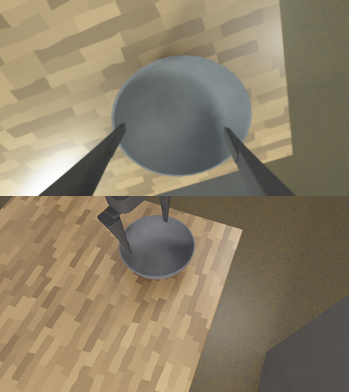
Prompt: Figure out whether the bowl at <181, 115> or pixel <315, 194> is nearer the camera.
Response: The bowl at <181, 115> is in front.

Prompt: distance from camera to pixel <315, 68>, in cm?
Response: Roughly 112.7 centimetres.

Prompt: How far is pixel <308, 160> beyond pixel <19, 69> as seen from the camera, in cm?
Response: It's 124.5 centimetres farther away.

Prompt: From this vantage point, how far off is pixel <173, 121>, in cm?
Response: 25.7 centimetres, roughly.

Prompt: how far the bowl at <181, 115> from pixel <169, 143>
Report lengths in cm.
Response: 4.7 centimetres

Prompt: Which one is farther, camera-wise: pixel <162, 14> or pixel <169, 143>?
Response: It would be pixel <169, 143>.

